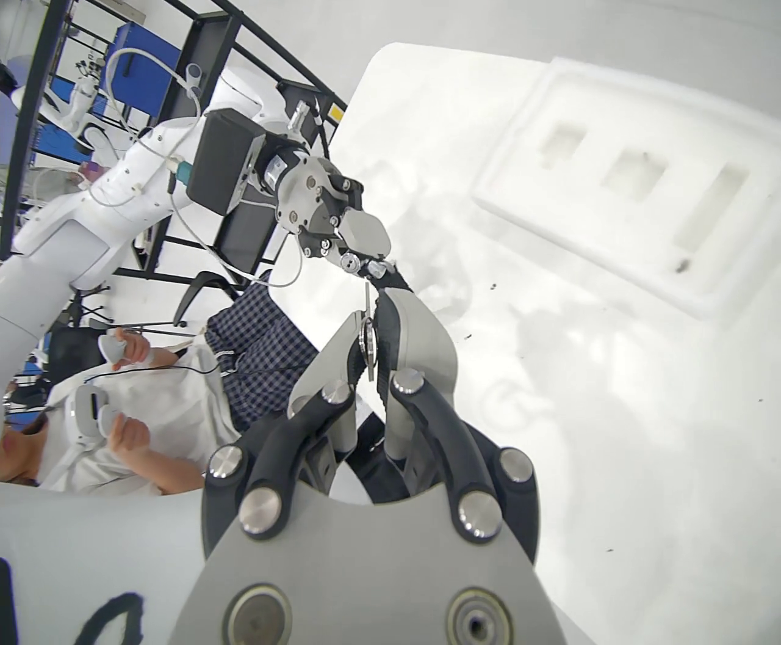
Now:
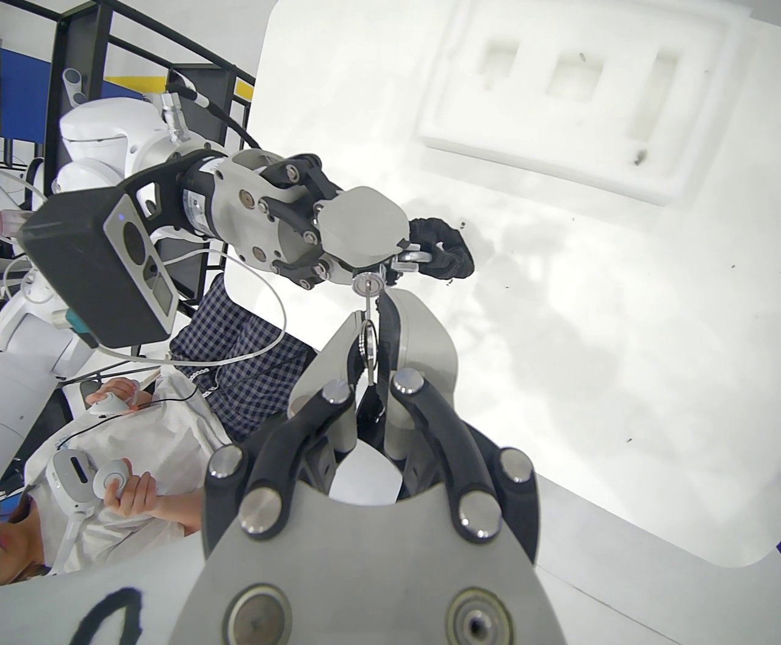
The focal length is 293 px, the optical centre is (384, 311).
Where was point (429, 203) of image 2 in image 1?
[467, 258]
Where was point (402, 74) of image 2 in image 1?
[472, 137]
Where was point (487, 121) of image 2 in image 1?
[538, 197]
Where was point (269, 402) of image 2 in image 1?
[276, 399]
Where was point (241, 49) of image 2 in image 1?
[343, 80]
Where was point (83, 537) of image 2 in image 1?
[76, 467]
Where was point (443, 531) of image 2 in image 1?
on the gripper
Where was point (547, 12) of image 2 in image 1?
[620, 108]
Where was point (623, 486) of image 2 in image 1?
[592, 597]
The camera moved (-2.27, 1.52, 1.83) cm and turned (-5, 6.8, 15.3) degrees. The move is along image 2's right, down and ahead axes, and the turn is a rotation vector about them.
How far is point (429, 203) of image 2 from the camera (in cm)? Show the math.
Match in image 1: (467, 258)
Lens distortion: small
With the camera's turn undone = (467, 258) rotated by (5, -6.8, -15.3) degrees = (412, 217)
Shift in x = 412 - 429 = -17 px
Pixels from centre = 412 - 384 = 28 px
Depth = (focal length * move right - pixels from centre * move ahead) / shift = (293 * (-2.27) - 28 * 1.83) / (-17) = (-665.11 - 51.24) / (-17) = -716.35 / (-17) = 42.1 cm
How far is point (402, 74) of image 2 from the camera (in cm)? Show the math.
Match in image 1: (472, 137)
Lens distortion: too large to triangulate
Depth by eye ~ 41.3 cm
